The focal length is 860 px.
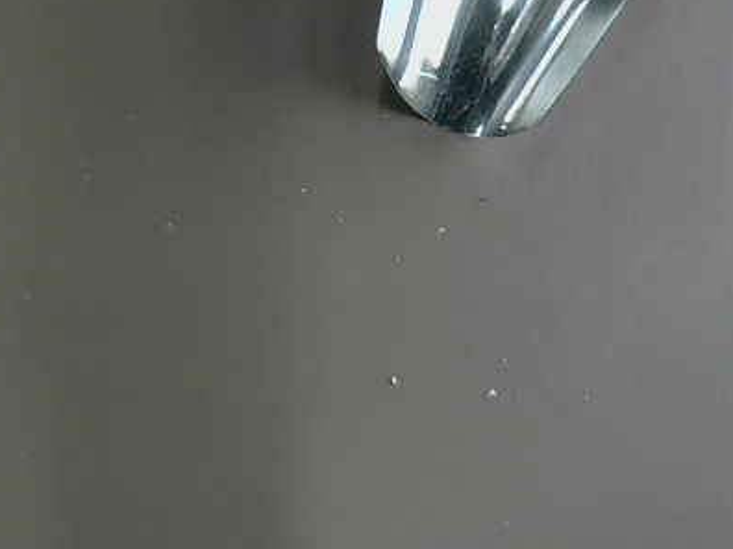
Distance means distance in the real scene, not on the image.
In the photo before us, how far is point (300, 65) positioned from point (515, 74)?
3.33 inches

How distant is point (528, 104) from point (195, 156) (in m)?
0.131

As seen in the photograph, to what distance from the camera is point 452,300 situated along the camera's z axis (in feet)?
1.116

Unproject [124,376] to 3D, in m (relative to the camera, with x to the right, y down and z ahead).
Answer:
(-0.094, 0.040, 0.347)

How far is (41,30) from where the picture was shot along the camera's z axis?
1.144ft

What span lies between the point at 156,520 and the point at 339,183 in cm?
15.2

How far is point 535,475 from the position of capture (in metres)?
0.338

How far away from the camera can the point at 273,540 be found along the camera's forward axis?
1.127ft

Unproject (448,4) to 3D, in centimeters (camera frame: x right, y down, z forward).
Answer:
(3.1, -9.9, 31.8)

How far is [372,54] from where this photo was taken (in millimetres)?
342

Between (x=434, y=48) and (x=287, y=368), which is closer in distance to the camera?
(x=434, y=48)

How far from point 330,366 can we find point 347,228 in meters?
0.056

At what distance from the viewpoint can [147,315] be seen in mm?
346

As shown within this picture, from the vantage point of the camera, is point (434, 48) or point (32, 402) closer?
point (434, 48)

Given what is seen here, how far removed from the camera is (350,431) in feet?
1.123

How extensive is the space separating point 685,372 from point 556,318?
57 millimetres

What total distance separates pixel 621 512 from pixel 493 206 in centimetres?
13.5

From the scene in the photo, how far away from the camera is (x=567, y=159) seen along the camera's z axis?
1.109 ft

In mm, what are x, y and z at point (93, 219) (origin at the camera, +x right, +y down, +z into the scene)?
(-106, -21, 348)

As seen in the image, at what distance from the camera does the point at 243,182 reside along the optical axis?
34.5 centimetres
